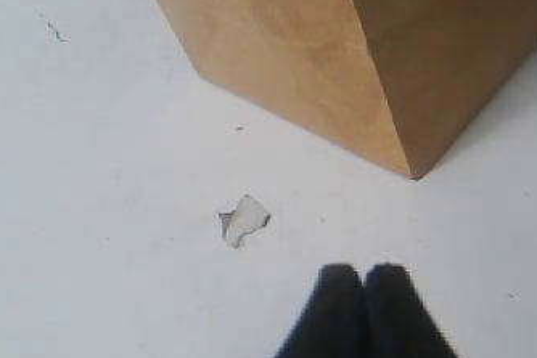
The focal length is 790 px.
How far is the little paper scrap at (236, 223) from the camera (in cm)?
32.2
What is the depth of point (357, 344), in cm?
9.1
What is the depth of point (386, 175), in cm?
32.3
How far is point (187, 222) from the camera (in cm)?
33.1
